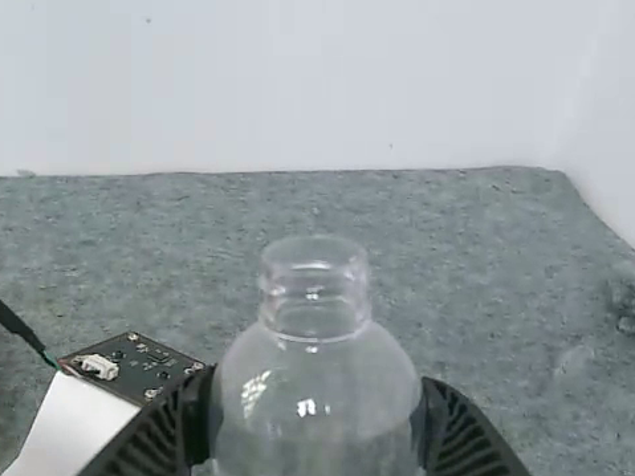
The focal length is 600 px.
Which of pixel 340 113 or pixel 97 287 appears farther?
pixel 340 113

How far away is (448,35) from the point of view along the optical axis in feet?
1.828

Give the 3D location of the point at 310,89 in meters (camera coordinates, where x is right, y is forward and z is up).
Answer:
(-0.006, 0.547, 0.133)

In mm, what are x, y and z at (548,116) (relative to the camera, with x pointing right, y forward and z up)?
(250, 650, 132)

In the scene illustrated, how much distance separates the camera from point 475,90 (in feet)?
1.970

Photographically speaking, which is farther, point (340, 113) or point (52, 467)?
point (340, 113)

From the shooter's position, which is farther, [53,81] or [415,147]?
[415,147]

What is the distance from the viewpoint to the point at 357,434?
0.369 feet

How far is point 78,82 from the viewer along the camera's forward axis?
0.482 meters

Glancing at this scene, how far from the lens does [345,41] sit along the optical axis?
53.1 centimetres

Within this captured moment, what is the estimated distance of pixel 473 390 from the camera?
383 mm

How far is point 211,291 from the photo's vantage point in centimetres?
42.7

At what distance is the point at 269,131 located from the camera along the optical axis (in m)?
0.558

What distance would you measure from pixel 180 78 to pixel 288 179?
0.435 feet

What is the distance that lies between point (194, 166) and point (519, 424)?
35.5 cm

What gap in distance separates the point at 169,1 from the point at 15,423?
320 millimetres

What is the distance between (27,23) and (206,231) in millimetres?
195
